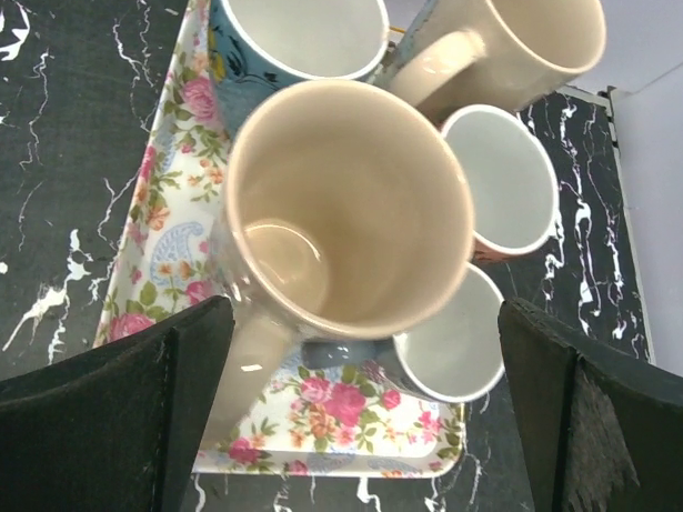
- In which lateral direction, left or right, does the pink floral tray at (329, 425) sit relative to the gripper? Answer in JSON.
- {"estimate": "left"}
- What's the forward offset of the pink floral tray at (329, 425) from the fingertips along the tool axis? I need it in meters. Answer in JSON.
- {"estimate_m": 0.02}
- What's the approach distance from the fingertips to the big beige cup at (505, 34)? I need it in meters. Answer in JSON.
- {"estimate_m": 0.14}
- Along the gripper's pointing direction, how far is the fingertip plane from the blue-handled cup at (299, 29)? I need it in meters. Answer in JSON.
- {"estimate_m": 0.16}
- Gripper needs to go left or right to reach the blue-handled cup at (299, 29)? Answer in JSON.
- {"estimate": "left"}
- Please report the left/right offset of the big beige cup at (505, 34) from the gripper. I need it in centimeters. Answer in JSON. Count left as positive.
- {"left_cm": -7}
